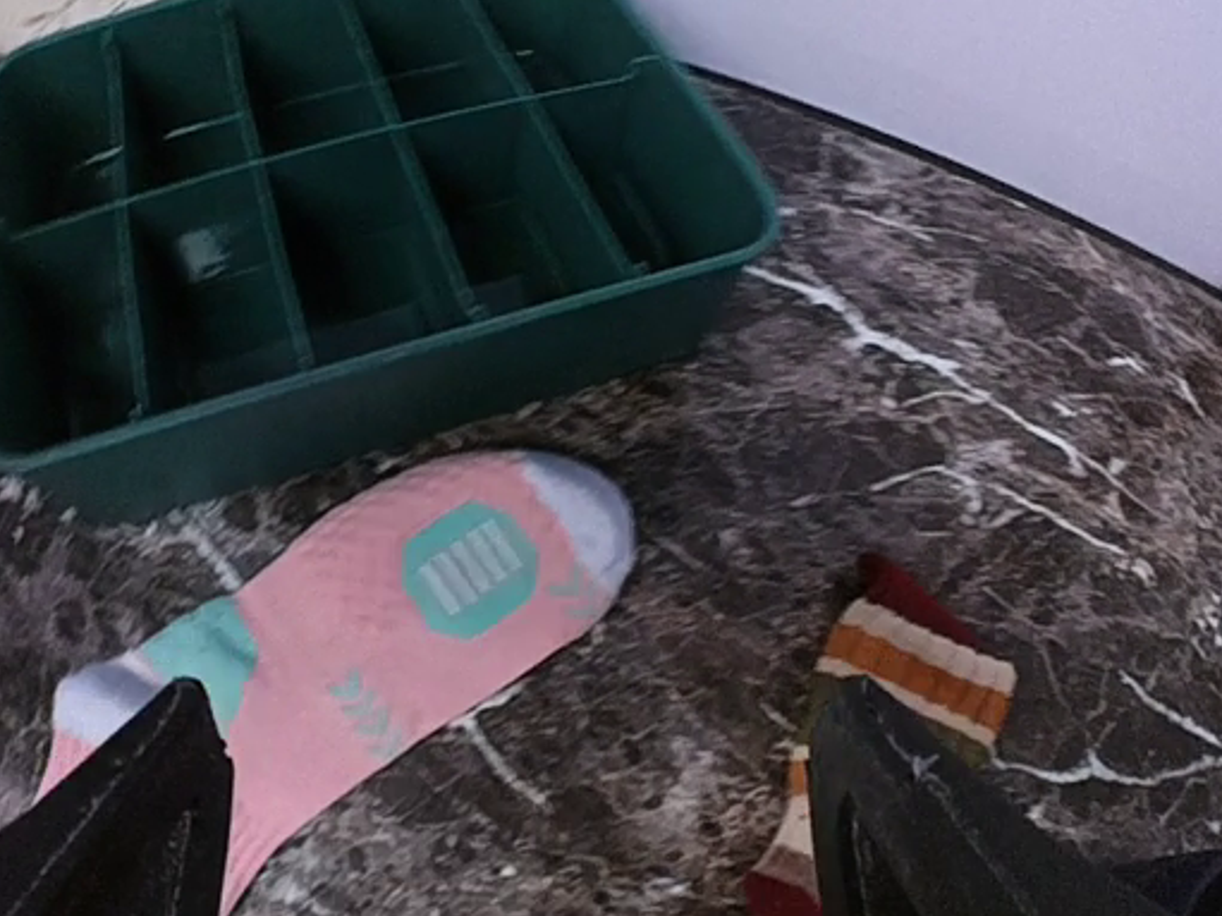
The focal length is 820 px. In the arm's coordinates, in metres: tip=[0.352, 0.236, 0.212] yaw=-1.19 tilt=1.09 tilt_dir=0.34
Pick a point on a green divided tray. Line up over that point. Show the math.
Green divided tray: at (331, 211)
Where the gripper would land: (483, 845)
Error right in the image ≈ -0.071 m
Error up in the image ≈ 0.244 m
Image right, in the arm's axes = (cos(yaw), sin(yaw)) = (cos(-1.19), sin(-1.19)) = (0.372, -0.928)
Image up, in the arm's axes = (-sin(yaw), cos(yaw)) = (0.928, 0.372)
Move = error right × image right + error up × image up = -0.071 × (0.372, -0.928) + 0.244 × (0.928, 0.372) = (0.200, 0.157) m
Target = tip + move = (0.352, 0.236) + (0.200, 0.157) = (0.552, 0.393) m
Distance to move = √(0.200² + 0.157²) = 0.254 m
Lined up before the move (within 0.02 m)? 0.254 ≥ 0.02, so no
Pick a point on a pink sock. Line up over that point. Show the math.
Pink sock: at (431, 589)
Where the gripper would land: (483, 845)
Error right in the image ≈ -0.020 m
Error up in the image ≈ 0.092 m
Image right, in the arm's axes = (cos(yaw), sin(yaw)) = (cos(-1.19), sin(-1.19)) = (0.372, -0.928)
Image up, in the arm's axes = (-sin(yaw), cos(yaw)) = (0.928, 0.372)
Move = error right × image right + error up × image up = -0.020 × (0.372, -0.928) + 0.092 × (0.928, 0.372) = (0.078, 0.053) m
Target = tip + move = (0.352, 0.236) + (0.078, 0.053) = (0.430, 0.289) m
Distance to move = √(0.078² + 0.053²) = 0.094 m
Lined up before the move (within 0.02 m)? 0.094 ≥ 0.02, so no
